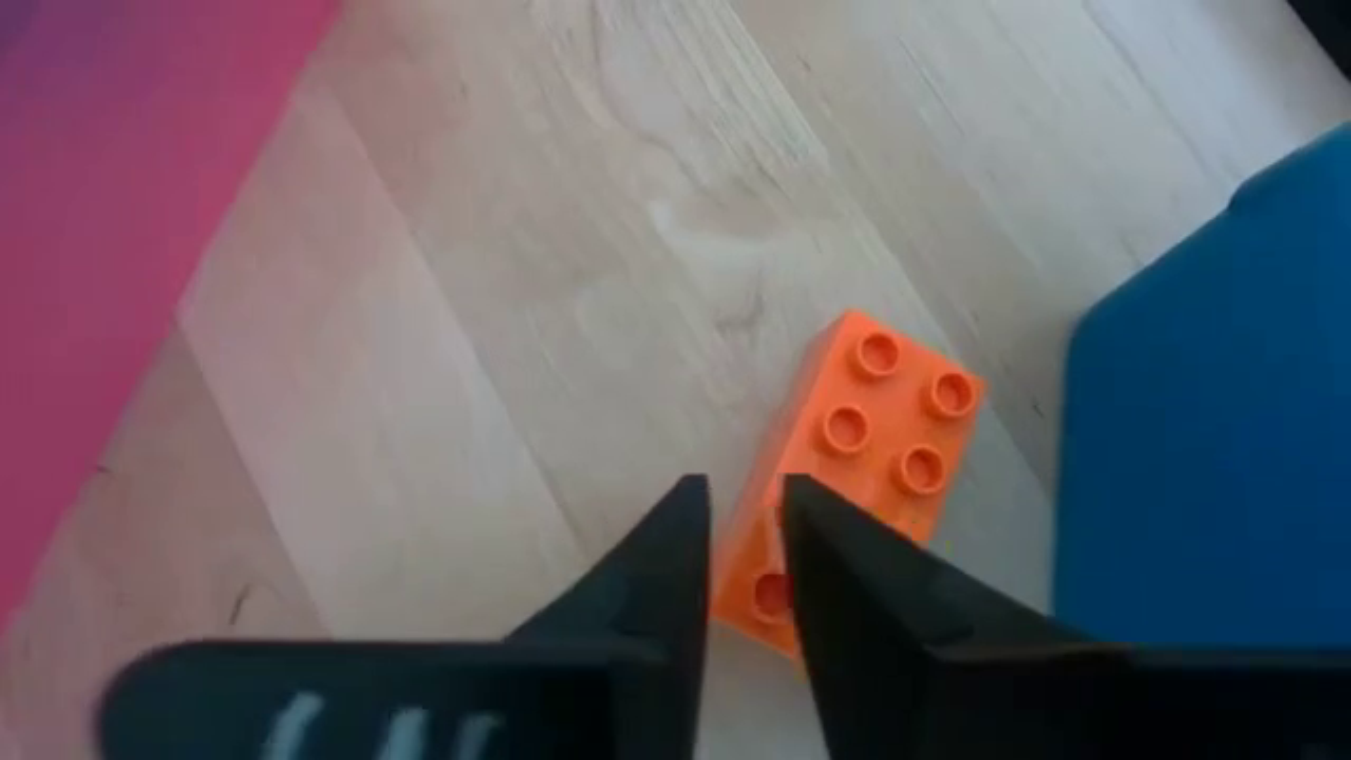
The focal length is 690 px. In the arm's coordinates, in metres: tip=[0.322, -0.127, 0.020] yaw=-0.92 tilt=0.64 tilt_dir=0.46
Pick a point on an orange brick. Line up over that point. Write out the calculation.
Orange brick: at (864, 484)
Where the gripper would land: (729, 507)
Error right in the image ≈ 0.023 m
Error up in the image ≈ 0.004 m
Image right, in the arm's axes = (cos(yaw), sin(yaw)) = (cos(-0.92), sin(-0.92)) = (0.606, -0.796)
Image up, in the arm's axes = (-sin(yaw), cos(yaw)) = (0.796, 0.606)
Move = error right × image right + error up × image up = 0.023 × (0.606, -0.796) + 0.004 × (0.796, 0.606) = (0.017, -0.016) m
Goal = tip + move = (0.322, -0.127) + (0.017, -0.016) = (0.339, -0.143) m
Distance to move = √(0.017² + (-0.016)²) = 0.023 m
Already lined up (within 0.02 m)? 0.023 ≥ 0.02, so no
